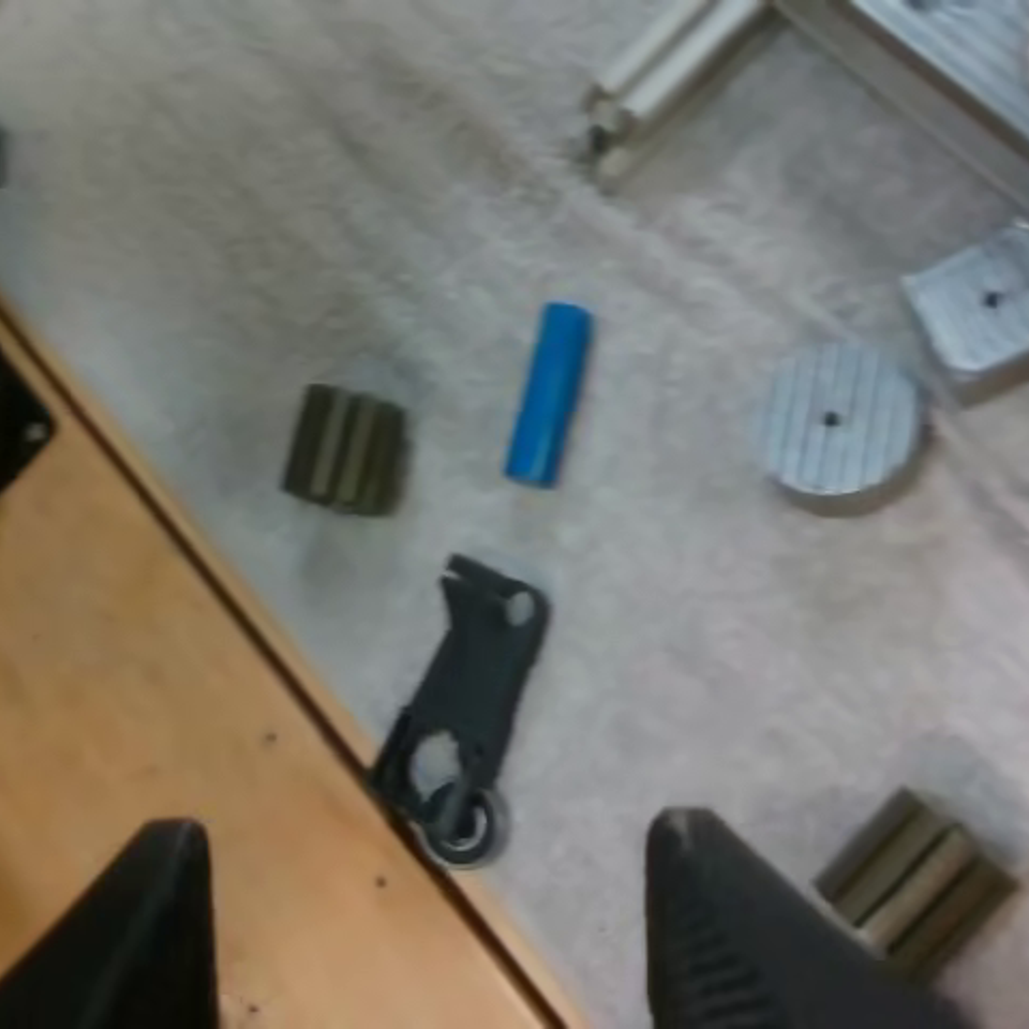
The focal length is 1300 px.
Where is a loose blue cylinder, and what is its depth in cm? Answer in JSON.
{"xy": [549, 391], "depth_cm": 46.3}
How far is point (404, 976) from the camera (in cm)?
45.6
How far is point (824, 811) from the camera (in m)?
0.409
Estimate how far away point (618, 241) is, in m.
0.478
